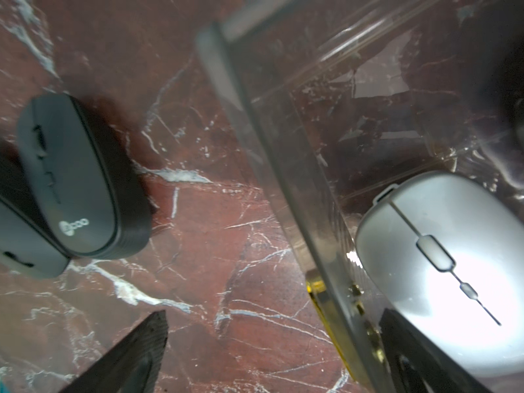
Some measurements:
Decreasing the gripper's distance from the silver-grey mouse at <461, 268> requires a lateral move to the right.
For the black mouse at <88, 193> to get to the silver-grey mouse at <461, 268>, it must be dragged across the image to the right.
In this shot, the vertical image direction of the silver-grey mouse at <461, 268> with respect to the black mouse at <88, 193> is down.
